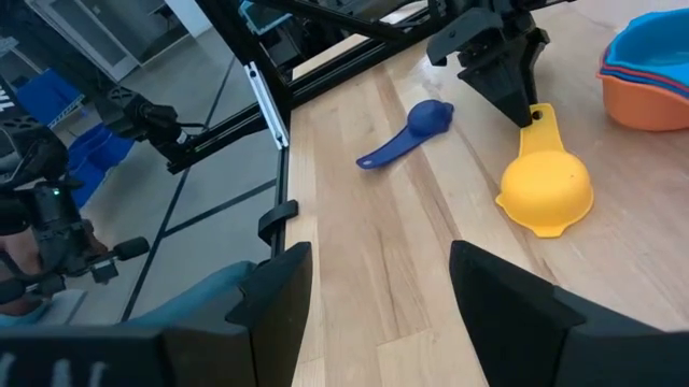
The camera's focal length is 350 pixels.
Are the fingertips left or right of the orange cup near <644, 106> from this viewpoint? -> left
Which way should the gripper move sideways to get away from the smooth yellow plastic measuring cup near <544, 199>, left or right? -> left
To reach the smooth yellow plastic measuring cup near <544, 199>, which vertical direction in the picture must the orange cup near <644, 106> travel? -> down
